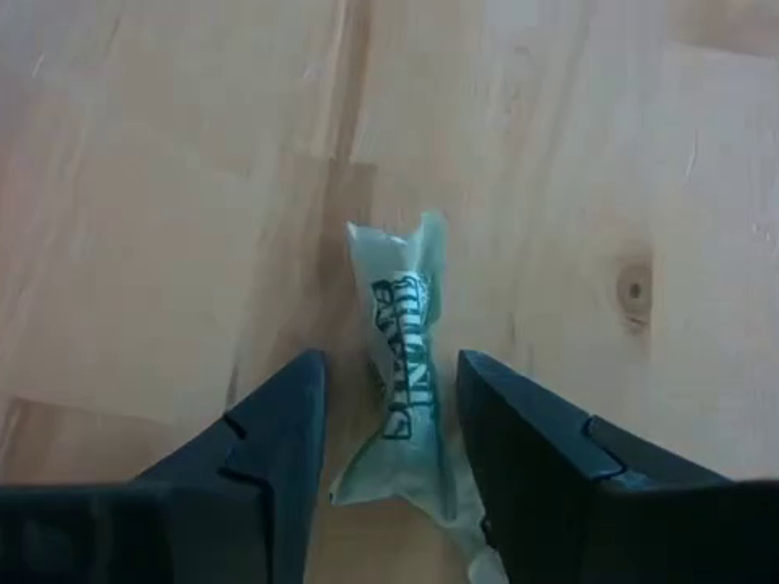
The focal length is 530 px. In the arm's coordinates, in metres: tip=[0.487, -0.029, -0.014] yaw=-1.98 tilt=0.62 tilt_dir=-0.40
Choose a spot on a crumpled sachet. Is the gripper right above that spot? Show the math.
Crumpled sachet: pixel (401, 360)
Spot straight below the gripper: (404, 379)
Gap right in the image ≈ -0.002 m
Gap up in the image ≈ 0.001 m
Image right, in the arm's axes = (cos(yaw), sin(yaw)) = (cos(-1.98), sin(-1.98)) = (-0.398, -0.917)
Image up, in the arm's axes = (-sin(yaw), cos(yaw)) = (0.917, -0.398)
Move = gap right * image right + gap up * image up = -0.002 * (-0.398, -0.917) + 0.001 * (0.917, -0.398) = (0.002, 0.001) m
New position = tip + move = (0.487, -0.029) + (0.002, 0.001) = (0.489, -0.028) m
Distance to move = sqrt(0.002^2 + 0.001^2) = 0.002 m
Lined up (within 0.02 m)? 0.002 < 0.02, so yes
